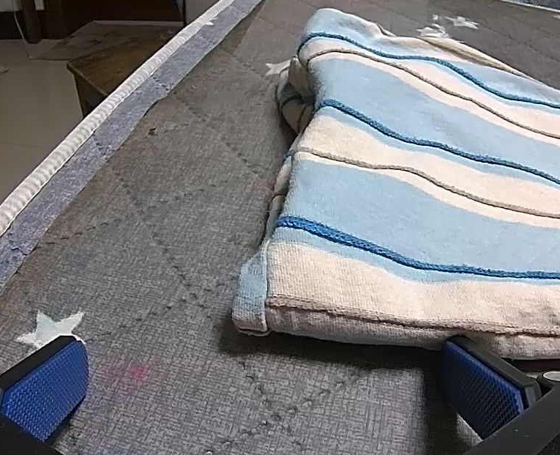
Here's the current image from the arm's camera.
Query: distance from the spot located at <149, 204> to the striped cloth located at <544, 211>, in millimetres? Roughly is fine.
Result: 158 millimeters
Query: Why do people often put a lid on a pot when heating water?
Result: A lid keeps heat and steam in, so the water boils sooner.
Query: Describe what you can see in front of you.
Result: A folded striped cloth lies on a grey quilted surface decorated with pale stars. My two gripper fingers reach in from the bottom of the view, and a brown wooden piece of furniture stands on the floor beyond the edge of the surface.
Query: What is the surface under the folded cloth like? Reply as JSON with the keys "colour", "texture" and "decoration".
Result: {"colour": "grey", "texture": "quilted fabric", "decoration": "pale stars"}
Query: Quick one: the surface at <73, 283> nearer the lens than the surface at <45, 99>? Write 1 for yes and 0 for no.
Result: 1
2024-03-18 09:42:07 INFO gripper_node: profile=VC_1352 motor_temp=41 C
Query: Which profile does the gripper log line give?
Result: VC_1352
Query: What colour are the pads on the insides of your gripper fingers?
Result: Blue, with black around them
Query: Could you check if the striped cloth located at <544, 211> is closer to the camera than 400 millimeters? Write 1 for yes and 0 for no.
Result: 1
